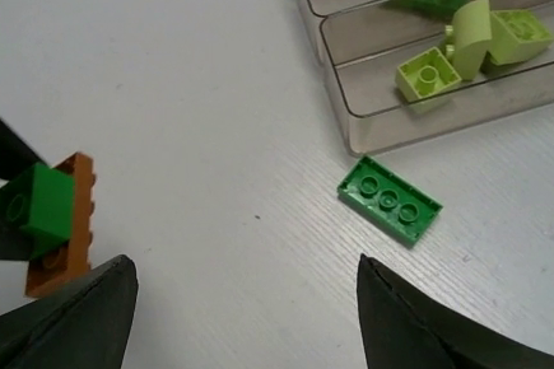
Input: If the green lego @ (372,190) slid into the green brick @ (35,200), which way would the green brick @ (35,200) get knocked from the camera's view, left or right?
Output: left
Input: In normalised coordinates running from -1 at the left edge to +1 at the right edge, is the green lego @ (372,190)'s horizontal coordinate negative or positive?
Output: positive
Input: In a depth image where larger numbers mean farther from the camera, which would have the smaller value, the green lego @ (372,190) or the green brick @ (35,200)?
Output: the green brick
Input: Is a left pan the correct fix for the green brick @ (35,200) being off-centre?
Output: yes
